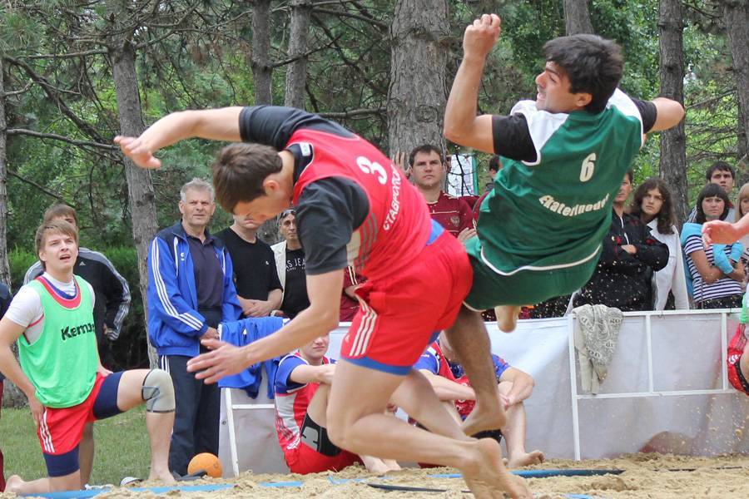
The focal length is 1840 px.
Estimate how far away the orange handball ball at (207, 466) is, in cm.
1218.7
